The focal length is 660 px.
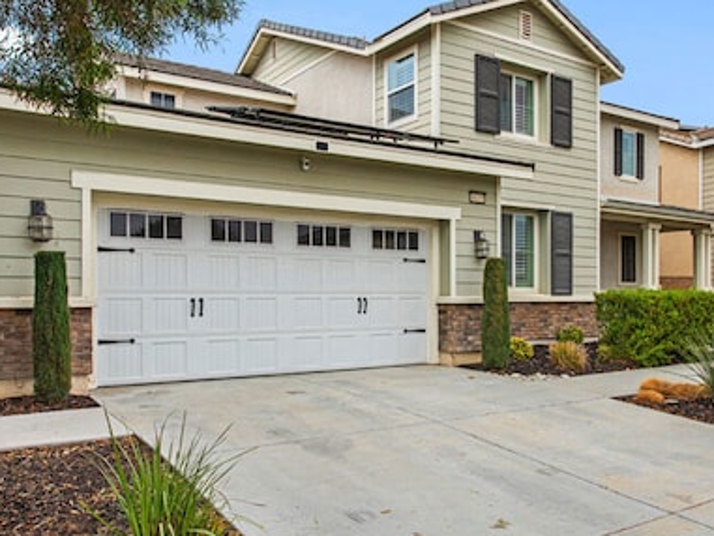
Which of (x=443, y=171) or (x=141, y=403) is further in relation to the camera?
(x=443, y=171)

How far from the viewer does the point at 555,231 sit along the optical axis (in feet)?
42.2

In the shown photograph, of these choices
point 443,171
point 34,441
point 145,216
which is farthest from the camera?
point 443,171

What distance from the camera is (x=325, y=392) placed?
7953 mm

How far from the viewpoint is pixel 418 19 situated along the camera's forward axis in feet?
38.9

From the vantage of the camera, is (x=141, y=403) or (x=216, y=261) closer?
(x=141, y=403)

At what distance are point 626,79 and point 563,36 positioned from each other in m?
1.98

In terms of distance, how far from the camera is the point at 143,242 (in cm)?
848

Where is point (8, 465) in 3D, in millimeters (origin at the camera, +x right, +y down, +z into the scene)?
(-2560, 1464, 5112)

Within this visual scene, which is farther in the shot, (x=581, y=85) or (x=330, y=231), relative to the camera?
(x=581, y=85)

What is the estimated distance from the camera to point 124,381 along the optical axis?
27.4 ft

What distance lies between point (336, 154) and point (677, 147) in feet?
48.6

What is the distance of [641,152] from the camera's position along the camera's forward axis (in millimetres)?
15903

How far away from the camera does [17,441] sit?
575 cm

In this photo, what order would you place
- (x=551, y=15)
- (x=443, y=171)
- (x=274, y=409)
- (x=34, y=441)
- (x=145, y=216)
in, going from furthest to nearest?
1. (x=551, y=15)
2. (x=443, y=171)
3. (x=145, y=216)
4. (x=274, y=409)
5. (x=34, y=441)

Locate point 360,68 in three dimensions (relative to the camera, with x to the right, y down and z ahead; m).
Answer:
(0.11, -4.17, 13.94)

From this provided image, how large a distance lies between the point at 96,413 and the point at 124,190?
2.69m

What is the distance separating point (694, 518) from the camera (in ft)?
13.0

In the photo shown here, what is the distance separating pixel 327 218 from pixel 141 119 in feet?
9.38

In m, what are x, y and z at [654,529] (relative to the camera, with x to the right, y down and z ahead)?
(1.78, 1.56, 3.81)

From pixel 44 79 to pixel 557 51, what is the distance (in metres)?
11.5

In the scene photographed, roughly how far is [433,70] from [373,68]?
6.65ft

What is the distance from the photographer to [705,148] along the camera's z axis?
63.8ft
